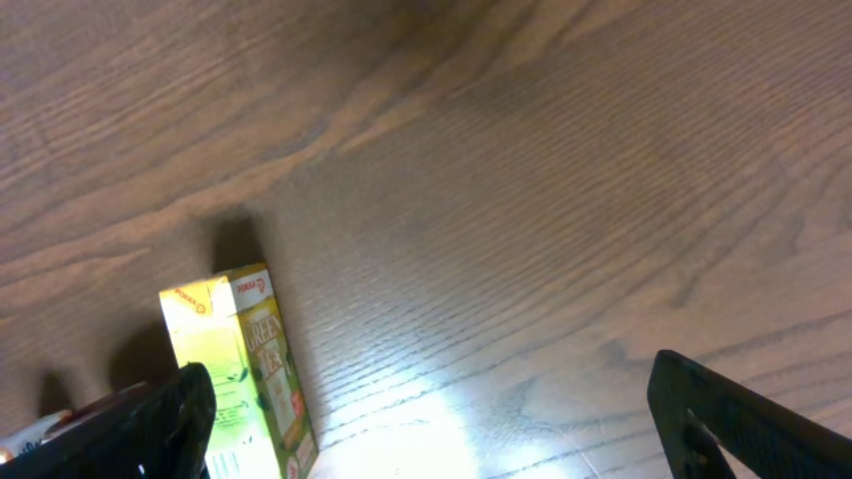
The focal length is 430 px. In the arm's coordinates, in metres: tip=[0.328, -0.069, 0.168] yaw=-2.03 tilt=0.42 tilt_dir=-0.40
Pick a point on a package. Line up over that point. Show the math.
Package: pixel (220, 310)
Spot straight below the gripper: (430, 290)
Offset right in the image ≈ -0.107 m
Offset up in the image ≈ -0.005 m
Image right, in the arm's axes = (cos(yaw), sin(yaw)) = (cos(-2.03), sin(-2.03)) = (-0.443, -0.896)
Image up, in the arm's axes = (-sin(yaw), cos(yaw)) = (0.896, -0.443)
Move = offset right × image right + offset up × image up = -0.107 × (-0.443, -0.896) + (-0.005) × (0.896, -0.443) = (0.043, 0.098) m
Goal = tip + move = (0.328, -0.069) + (0.043, 0.098) = (0.371, 0.029) m
Distance to move = √(0.043² + 0.098²) = 0.107 m
Lined up before the move (within 0.02 m)? 0.107 ≥ 0.02, so no
